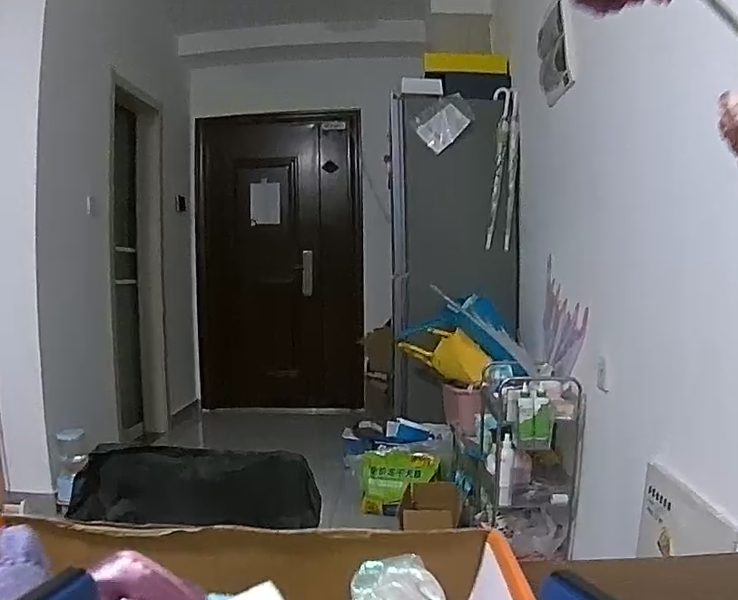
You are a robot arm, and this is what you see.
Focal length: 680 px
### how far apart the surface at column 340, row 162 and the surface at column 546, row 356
9.0 feet

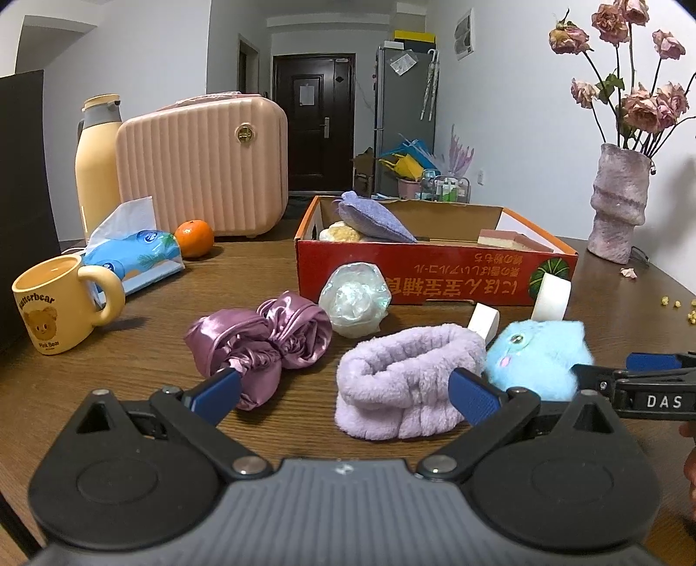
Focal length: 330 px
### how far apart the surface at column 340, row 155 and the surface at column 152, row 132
14.6 feet

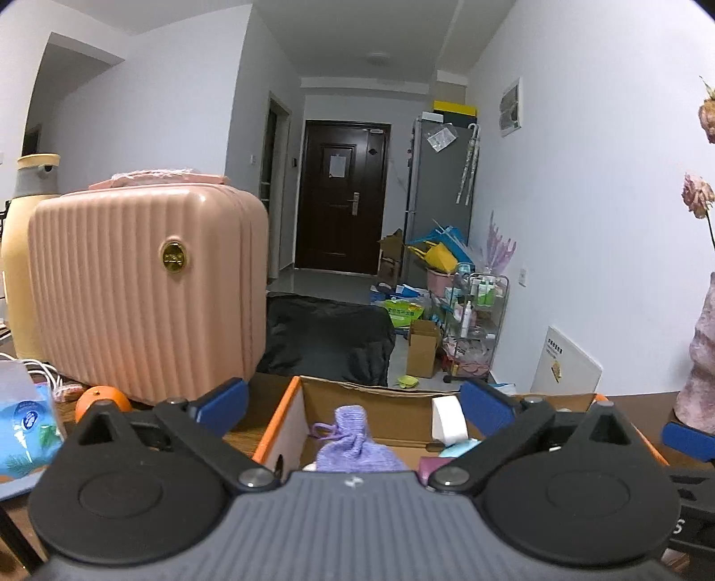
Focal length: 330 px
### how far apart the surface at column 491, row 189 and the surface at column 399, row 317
3.8 feet

